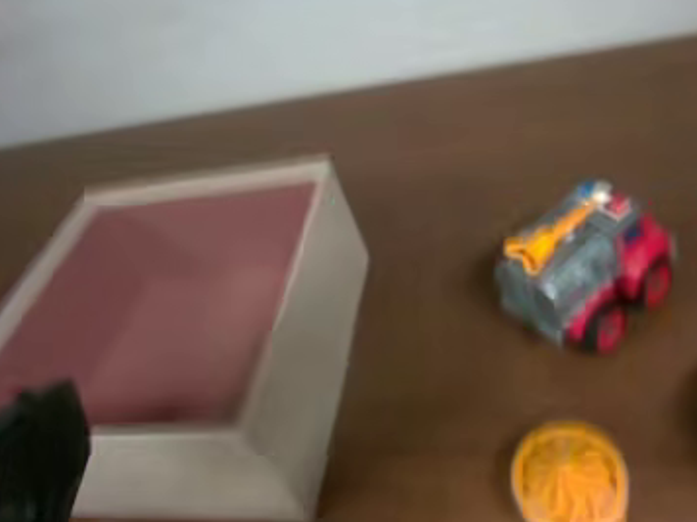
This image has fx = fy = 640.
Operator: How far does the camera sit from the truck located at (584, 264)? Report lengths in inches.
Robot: 12.9 inches.
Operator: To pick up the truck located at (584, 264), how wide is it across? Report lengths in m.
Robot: Roughly 0.089 metres.
